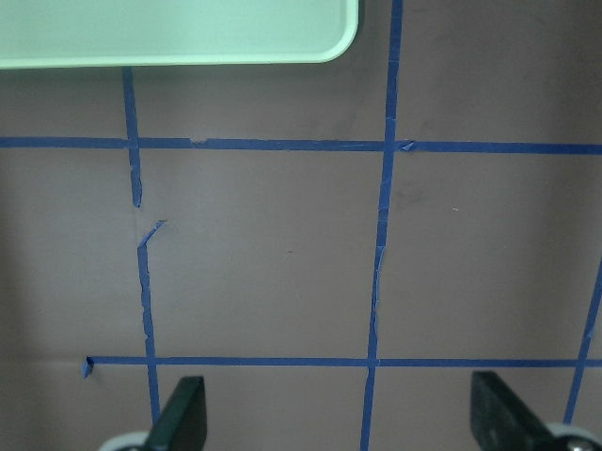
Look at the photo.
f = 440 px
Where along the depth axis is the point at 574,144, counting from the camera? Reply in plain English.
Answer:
The scene depth at the point at 574,144 is 41.9cm.
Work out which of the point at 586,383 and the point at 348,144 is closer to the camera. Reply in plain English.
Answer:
Weighing the point at 586,383 against the point at 348,144 for camera distance, the nearer is the point at 348,144.
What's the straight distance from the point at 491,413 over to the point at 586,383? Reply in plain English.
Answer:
Measured point to point, the point at 491,413 and the point at 586,383 are 47.1cm apart.
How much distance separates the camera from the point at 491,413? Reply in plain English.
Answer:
The point at 491,413 is at a depth of 12.9cm.
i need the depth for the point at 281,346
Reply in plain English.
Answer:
The camera is separated from the point at 281,346 by 47.7cm.
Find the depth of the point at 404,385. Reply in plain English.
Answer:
The z-distance from the camera to the point at 404,385 is 49.4cm.
